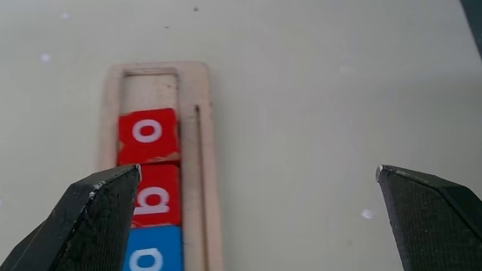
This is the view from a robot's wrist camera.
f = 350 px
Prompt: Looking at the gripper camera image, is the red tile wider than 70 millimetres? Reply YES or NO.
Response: NO.

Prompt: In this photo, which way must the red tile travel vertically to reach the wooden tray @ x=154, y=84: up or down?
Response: Up.

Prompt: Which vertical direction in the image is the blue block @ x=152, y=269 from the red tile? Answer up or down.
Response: Down.

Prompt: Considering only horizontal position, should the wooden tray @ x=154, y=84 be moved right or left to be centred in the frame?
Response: Right.

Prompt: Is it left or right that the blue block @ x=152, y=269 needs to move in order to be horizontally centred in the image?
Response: Right.

